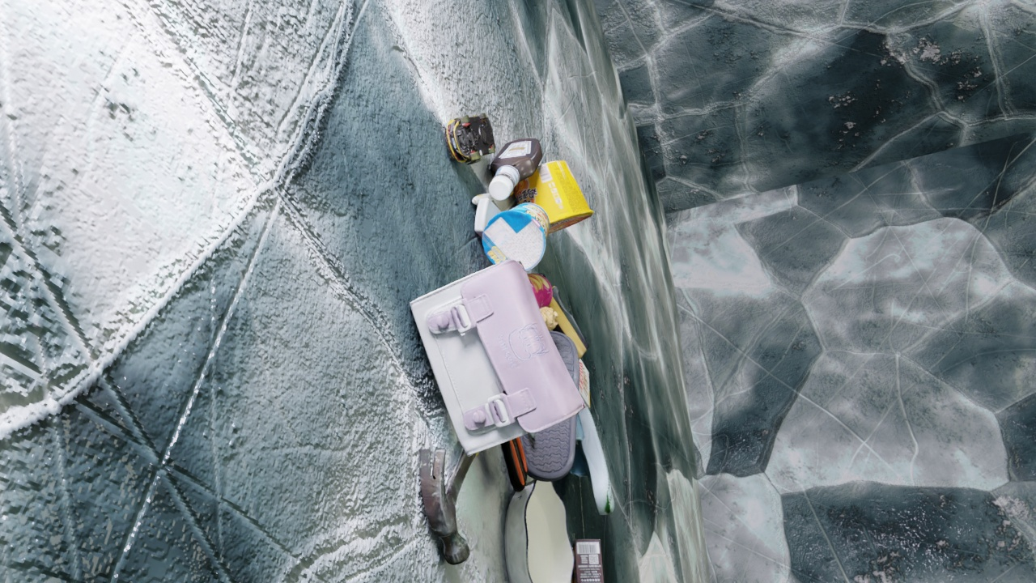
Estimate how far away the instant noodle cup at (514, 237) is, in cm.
116.2
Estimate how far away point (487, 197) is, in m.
1.233
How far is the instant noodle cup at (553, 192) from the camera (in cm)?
137.0
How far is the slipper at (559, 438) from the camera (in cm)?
116.0
